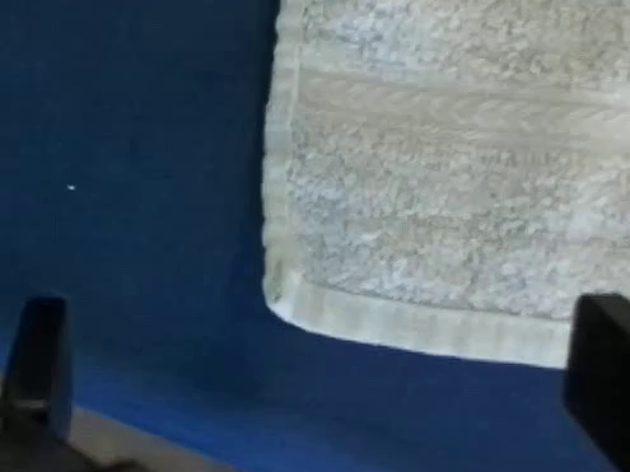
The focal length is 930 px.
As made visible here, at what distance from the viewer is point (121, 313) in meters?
0.26

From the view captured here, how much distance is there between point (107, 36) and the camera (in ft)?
0.83

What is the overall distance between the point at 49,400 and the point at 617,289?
0.601 feet

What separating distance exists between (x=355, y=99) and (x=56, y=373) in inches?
5.83

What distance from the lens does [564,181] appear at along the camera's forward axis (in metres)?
0.26

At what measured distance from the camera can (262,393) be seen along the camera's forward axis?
0.26 meters

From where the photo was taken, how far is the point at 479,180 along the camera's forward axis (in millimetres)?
261

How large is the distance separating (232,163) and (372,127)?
39mm

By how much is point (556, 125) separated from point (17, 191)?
0.481ft

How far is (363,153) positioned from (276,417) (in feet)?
0.25

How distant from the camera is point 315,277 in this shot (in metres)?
0.26

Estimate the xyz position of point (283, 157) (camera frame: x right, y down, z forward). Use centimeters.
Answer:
(-0.9, -2.1, 25.5)

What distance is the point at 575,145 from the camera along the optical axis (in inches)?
10.26

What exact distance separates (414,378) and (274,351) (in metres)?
0.04

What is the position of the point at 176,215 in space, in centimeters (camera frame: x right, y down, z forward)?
(-3.9, -0.6, 25.6)

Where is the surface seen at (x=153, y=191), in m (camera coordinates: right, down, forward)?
(-0.045, -0.012, 0.256)

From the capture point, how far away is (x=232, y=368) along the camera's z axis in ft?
0.85

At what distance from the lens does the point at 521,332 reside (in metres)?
0.27
